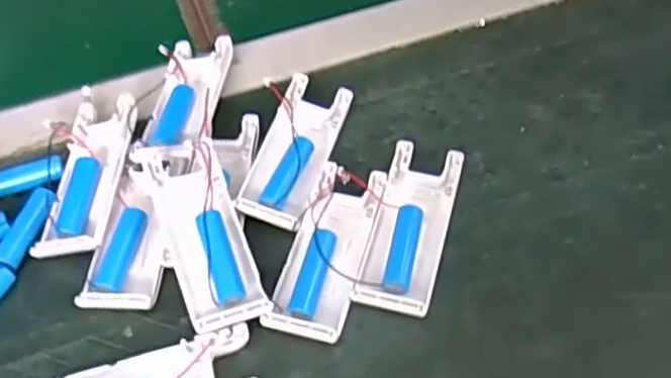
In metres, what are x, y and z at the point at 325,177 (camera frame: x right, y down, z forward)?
(-0.005, -0.007, 0.401)

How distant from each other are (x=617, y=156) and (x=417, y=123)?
0.388ft

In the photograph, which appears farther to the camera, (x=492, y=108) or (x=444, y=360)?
(x=492, y=108)

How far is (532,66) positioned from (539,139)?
0.201ft

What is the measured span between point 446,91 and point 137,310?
9.03 inches

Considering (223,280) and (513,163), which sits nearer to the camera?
(223,280)

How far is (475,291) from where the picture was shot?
36.2 centimetres

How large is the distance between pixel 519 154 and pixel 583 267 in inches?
3.18

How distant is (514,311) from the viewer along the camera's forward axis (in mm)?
355

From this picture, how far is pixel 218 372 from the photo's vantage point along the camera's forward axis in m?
0.34

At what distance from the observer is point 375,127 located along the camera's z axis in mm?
431

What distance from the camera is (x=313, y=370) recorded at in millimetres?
343

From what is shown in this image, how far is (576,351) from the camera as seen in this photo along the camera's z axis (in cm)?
34.1

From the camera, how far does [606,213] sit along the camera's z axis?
1.262 feet

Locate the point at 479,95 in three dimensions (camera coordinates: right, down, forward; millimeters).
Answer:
(91, -59, 444)

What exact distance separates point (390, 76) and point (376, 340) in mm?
184

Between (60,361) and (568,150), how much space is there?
11.95 inches

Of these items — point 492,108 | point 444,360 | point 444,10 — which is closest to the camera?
point 444,360

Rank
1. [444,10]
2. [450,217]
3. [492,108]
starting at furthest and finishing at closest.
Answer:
[444,10]
[492,108]
[450,217]

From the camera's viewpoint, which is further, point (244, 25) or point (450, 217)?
point (244, 25)

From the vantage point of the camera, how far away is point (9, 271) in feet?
1.23

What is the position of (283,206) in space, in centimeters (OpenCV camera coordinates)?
(-2.9, 1.0, 39.1)

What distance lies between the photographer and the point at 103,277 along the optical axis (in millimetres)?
366
